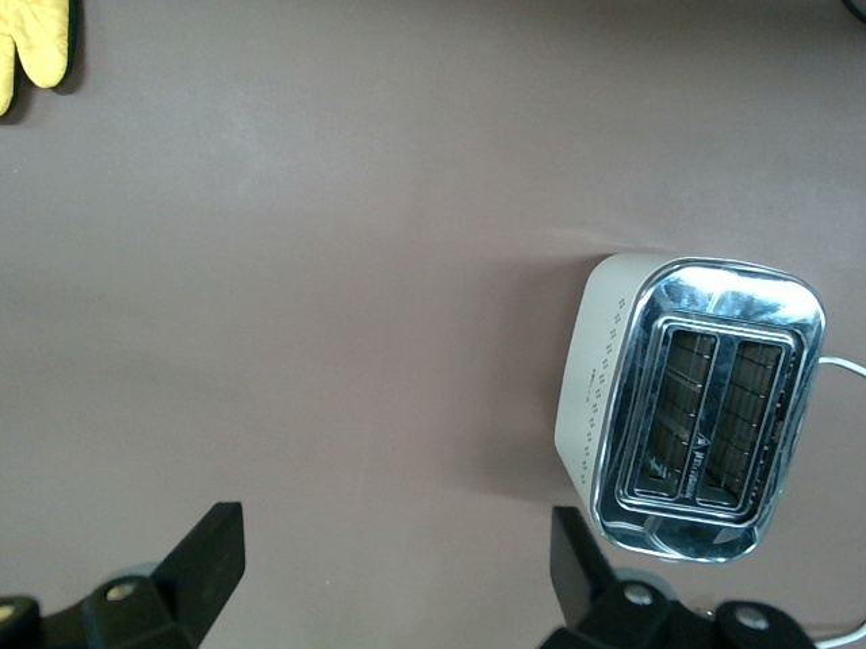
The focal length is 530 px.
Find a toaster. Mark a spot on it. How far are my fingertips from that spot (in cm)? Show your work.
Where the fingertips would meet: at (402, 517), depth ~ 16.4 cm
Toaster: at (696, 350), depth ~ 41.5 cm
Forward = object depth - fingertip depth = 41.5 - 16.4 = 25.1 cm
Right of the fingertips ~ 21.7 cm
Down from the fingertips ~ -4.1 cm
Distance = sqrt(forward**2 + right**2 + down**2) = sqrt(25.1**2 + 21.7**2 + (-4.1)**2) = 33.4 cm
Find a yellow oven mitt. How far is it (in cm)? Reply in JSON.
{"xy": [34, 26], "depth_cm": 52.5}
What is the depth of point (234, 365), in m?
0.597
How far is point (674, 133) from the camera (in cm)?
54.6
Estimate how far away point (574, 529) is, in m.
0.130
